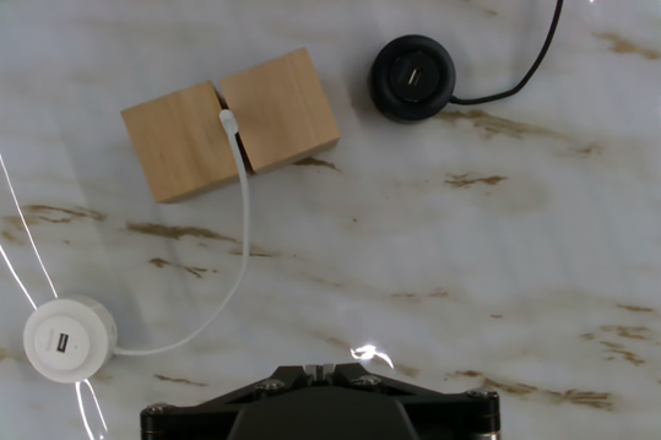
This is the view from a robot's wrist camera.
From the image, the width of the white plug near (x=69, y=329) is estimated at 6.1 cm.
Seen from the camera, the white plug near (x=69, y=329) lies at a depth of 38.3 cm.
